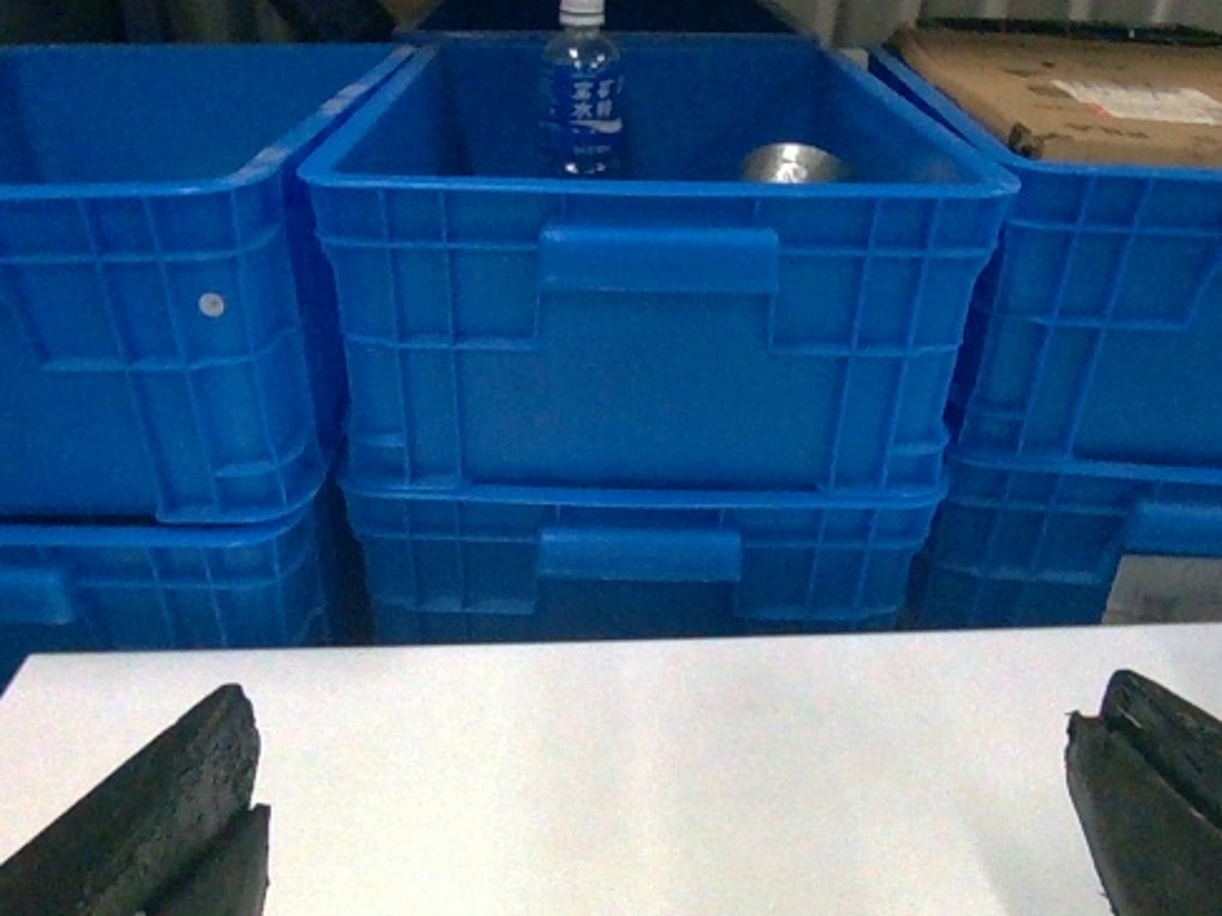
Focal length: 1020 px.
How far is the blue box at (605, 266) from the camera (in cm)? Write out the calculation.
Real span ~ 28.9 cm
Endpoints: (334, 266), (982, 266)
Span in the image = 982 - 334 = 648 px
Distance = focal length * real span / span in the image = 1020 * 28.9 / 648 = 45.5 cm
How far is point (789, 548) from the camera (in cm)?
52.5
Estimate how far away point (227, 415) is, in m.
0.449
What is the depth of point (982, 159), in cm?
47.5
